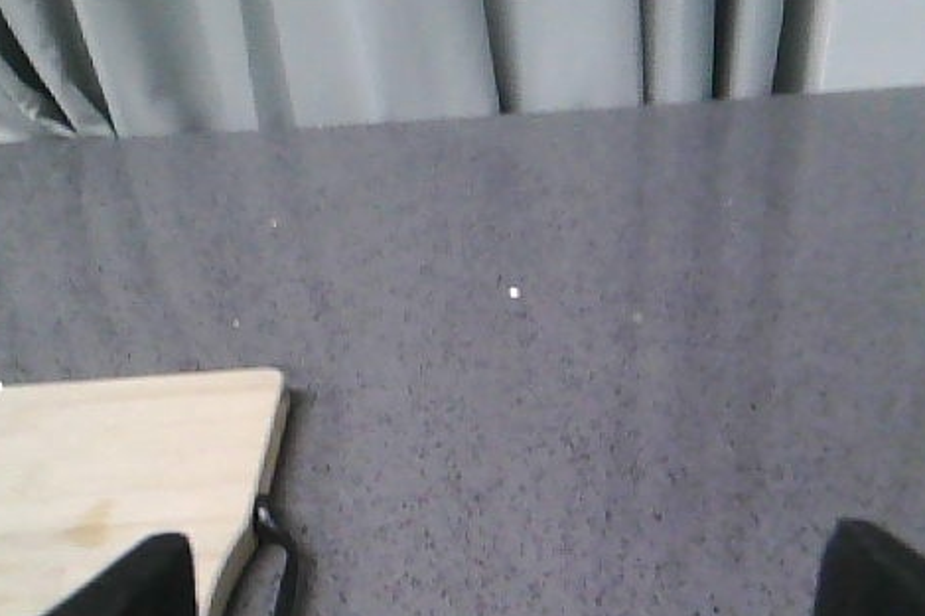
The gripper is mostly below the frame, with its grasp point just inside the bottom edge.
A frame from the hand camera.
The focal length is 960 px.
how far forward must the claw go to be level with the cutting board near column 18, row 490
Tell me briefly.
Answer: 26.7 centimetres in the pointing direction.
Sideways adjustment for the cutting board? Tell me briefly.
Answer: Looks like 20.8 centimetres left.
